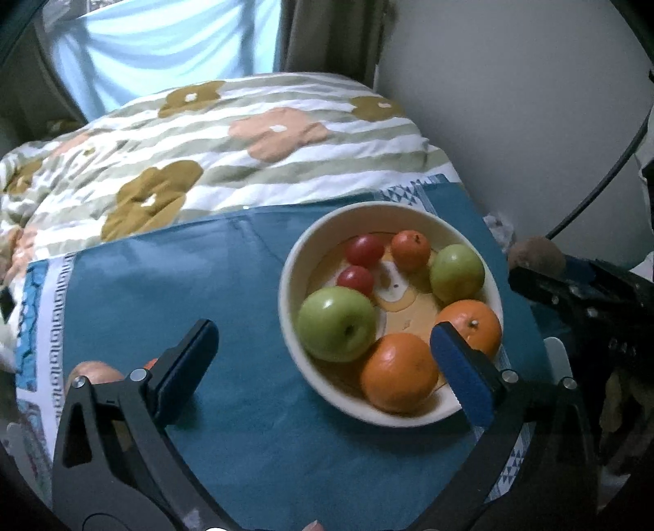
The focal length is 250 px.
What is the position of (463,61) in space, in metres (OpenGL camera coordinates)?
(0.493, 0.675, -0.608)

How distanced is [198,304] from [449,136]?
99.2 cm

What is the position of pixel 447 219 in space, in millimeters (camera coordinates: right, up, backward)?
(151, 38, -284)

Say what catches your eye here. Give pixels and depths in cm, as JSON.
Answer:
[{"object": "orange", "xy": [398, 371], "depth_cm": 13.8}, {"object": "bowl", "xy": [294, 260], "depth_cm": 19.4}, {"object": "big green apple", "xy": [335, 323], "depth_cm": 14.7}]

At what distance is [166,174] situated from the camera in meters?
0.522

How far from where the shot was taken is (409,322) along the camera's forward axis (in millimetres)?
206

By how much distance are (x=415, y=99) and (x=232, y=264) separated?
108.9 cm

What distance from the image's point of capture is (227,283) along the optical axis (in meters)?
0.211

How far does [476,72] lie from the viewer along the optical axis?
58.1 centimetres

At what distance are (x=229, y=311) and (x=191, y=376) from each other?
0.411ft

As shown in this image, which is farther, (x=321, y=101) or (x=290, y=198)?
(x=321, y=101)

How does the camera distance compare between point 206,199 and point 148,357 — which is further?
point 206,199

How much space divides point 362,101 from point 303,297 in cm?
88.8

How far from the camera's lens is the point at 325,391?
0.143 meters

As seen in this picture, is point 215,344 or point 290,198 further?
point 290,198

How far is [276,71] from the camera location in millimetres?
1093

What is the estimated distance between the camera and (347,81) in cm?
98.1

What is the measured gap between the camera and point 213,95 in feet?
2.485
